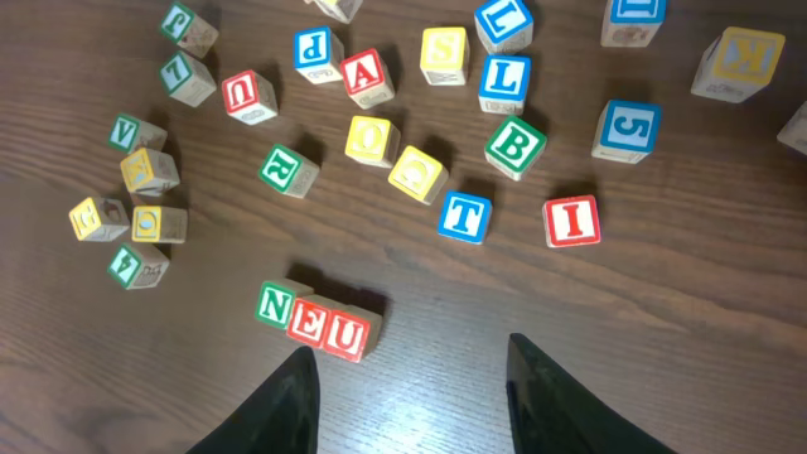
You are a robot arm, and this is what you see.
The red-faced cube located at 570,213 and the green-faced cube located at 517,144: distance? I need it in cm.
5.6 cm
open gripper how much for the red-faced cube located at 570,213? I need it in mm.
32 mm
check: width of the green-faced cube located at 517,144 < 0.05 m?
yes
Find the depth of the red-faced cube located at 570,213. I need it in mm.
255 mm
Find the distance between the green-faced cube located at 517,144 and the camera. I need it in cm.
26.7 cm
